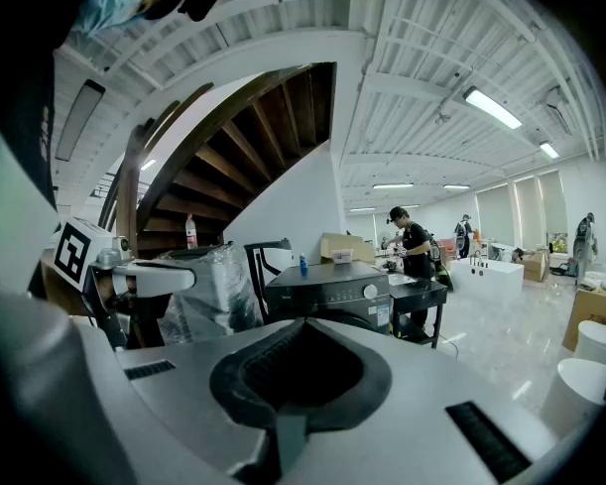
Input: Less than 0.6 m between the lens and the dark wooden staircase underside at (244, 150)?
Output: Nope.
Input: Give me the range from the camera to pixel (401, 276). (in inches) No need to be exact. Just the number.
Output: 58
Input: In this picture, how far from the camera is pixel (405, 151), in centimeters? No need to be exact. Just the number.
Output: 236
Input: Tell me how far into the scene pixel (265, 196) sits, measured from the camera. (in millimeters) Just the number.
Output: 2073
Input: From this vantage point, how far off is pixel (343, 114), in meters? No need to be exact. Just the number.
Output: 1.32
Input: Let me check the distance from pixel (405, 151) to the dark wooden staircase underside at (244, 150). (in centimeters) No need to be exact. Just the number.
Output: 297
